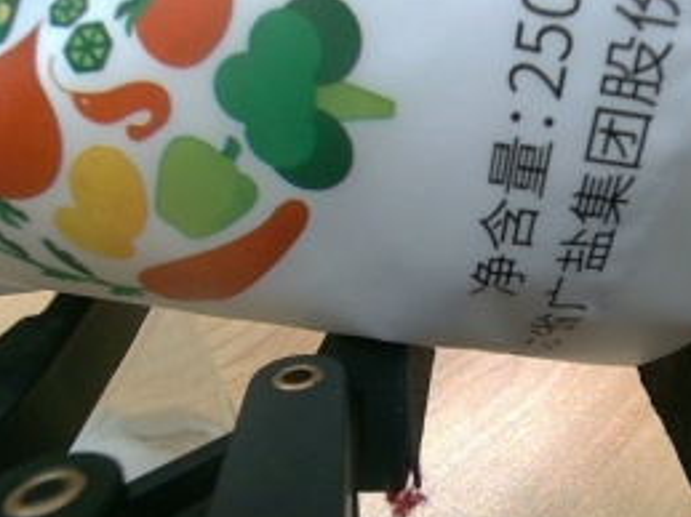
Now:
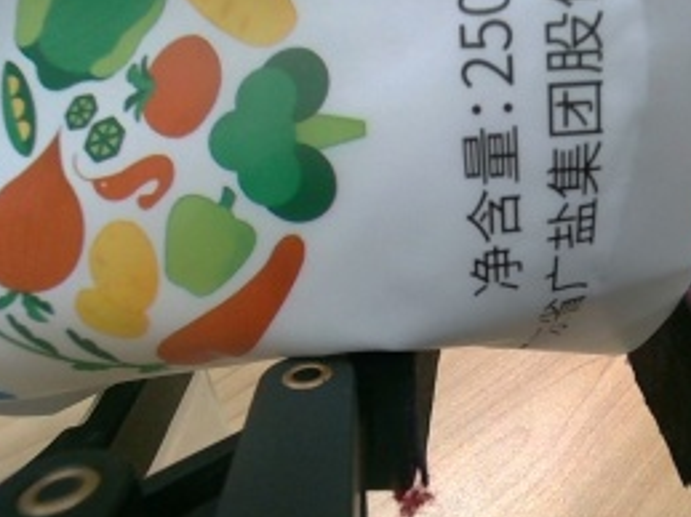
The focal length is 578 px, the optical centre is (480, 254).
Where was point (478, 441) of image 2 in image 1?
[468, 370]
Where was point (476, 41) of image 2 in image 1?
moved
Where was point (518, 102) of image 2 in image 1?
moved
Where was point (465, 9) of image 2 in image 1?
moved
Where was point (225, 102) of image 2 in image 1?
moved
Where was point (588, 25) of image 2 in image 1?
moved
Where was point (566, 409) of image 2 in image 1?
hidden
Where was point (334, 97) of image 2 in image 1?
moved
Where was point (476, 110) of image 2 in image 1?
moved
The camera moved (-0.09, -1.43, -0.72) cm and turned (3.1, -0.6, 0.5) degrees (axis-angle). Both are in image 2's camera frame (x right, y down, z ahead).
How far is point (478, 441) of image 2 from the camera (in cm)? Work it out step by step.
In image 1: (468, 370)
Lens distortion: small
With the camera's turn undone = (468, 370) rotated by (-3.1, 0.6, -0.5) degrees = (475, 403)
Shift in y = 403 - 441 = -38 px
Pixels from centre = 403 - 254 = 149 px
Depth = (focal length * move down - pixels from centre * move ahead) / shift = (578 * (-1.43) - 149 * (-0.72)) / (-38) = (-826.54 - (-107.28)) / (-38) = -719.26 / (-38) = 18.9 cm
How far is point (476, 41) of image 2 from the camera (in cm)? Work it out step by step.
In image 1: it moved, so can't triangulate
Estimated depth: about 5.4 cm
